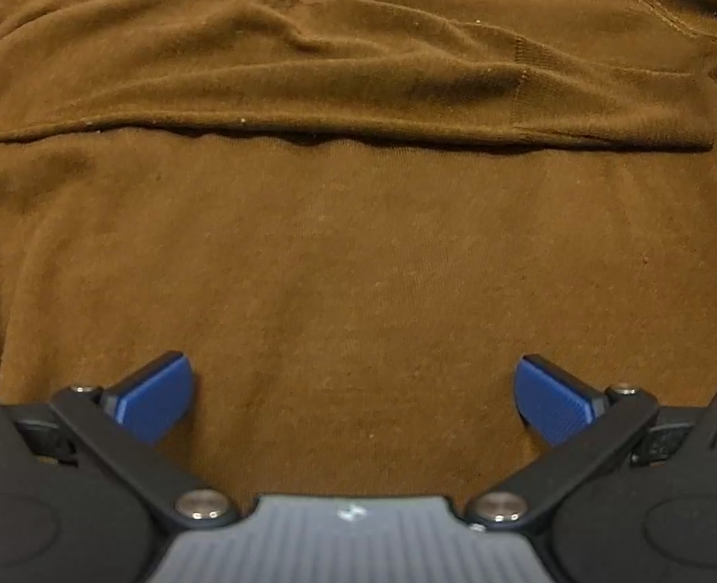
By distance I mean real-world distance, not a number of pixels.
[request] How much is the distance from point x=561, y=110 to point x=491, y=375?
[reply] 12.6 cm.
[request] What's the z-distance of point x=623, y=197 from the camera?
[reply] 18.9 cm.
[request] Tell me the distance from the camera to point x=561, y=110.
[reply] 20.4 cm.
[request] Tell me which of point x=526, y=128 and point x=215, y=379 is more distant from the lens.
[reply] Point x=526, y=128.
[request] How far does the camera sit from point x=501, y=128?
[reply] 19.9 cm.
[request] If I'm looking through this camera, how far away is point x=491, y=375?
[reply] 15.6 cm.
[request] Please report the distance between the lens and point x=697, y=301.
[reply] 16.8 cm.
